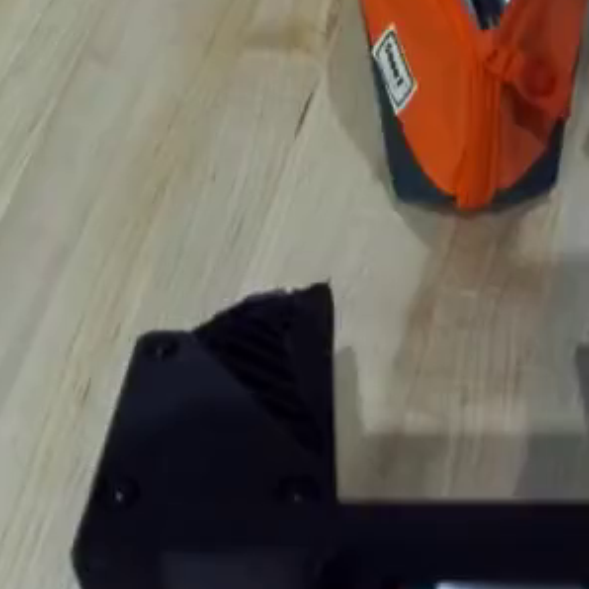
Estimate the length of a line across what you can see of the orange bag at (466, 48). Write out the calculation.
Physical size ≈ 9.2 cm
Opposite edges: (372, 48), (578, 48)
Apparent size = 578 − 372 = 206 px
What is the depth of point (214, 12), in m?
0.406
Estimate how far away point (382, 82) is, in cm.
35.6
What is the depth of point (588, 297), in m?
0.327
